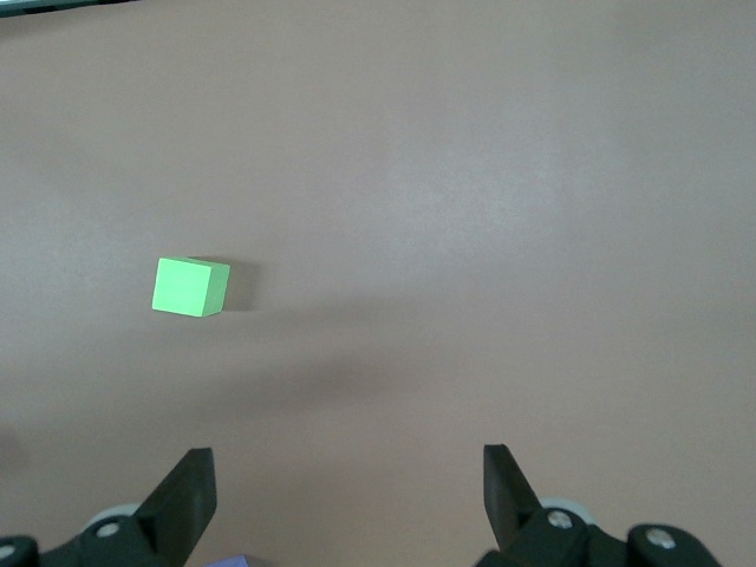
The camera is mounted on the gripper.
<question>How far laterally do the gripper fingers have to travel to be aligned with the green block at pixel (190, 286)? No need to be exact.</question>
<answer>Left 0.19 m</answer>
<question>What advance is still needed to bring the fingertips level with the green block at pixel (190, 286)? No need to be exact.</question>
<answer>About 0.34 m</answer>
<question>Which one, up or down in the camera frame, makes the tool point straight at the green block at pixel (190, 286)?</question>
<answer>Up</answer>
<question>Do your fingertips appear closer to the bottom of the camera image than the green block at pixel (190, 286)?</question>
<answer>Yes</answer>
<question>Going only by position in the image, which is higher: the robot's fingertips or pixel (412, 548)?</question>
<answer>The robot's fingertips</answer>
